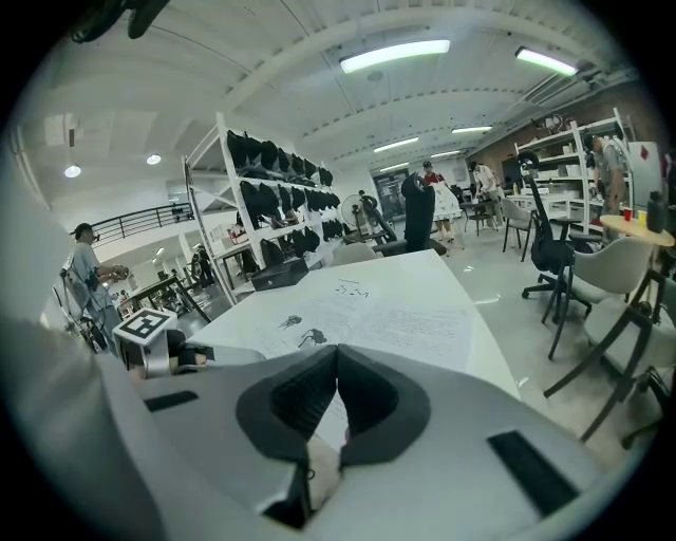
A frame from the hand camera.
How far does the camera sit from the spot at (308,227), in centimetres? 156.9 cm.
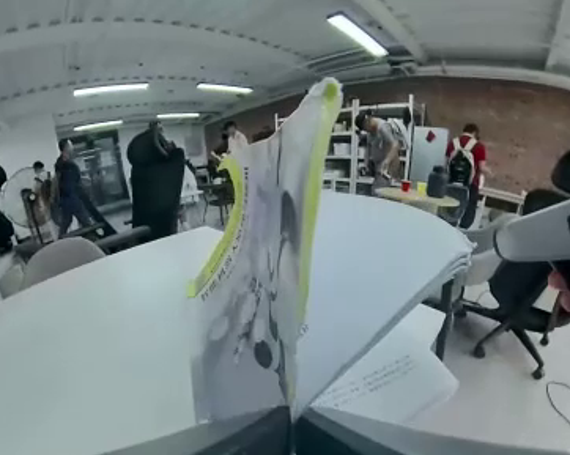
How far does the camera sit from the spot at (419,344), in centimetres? 17.4 cm.
